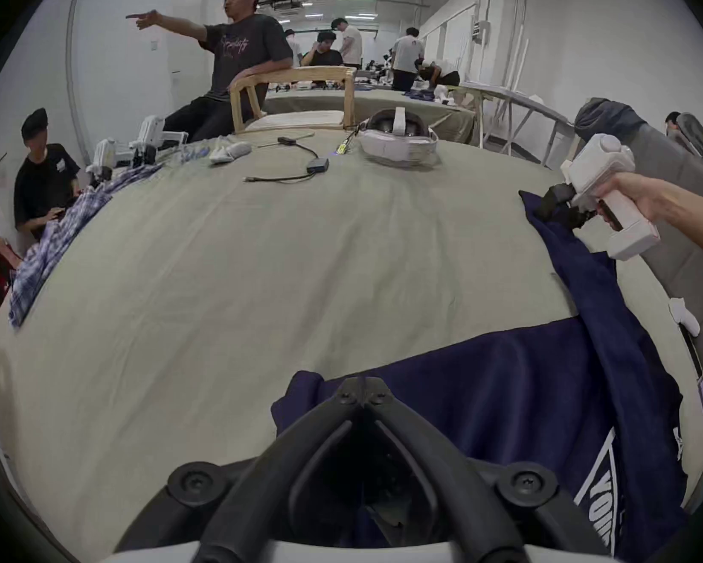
dist pixel (379, 300) to pixel (573, 338), in centimetres?
Answer: 22.6 centimetres
Pick the farther one: pixel (464, 110) or pixel (379, 300).
Answer: pixel (464, 110)
Between pixel (573, 338) and pixel (382, 233), which is nearer the lens?
Answer: pixel (573, 338)
Depth-wise, how much farther is pixel (315, 73) than pixel (186, 344), in centimetres?
Answer: 80.3 centimetres
What's the depth to pixel (255, 321), in centimetres?
Answer: 21.9 centimetres
how far away is pixel (315, 73) from pixel (382, 233)
Report lengths in centimetres.
Answer: 129.7 centimetres
What distance is there between pixel (464, 110) and pixel (186, 344), in centimetres?
Answer: 207.8 centimetres
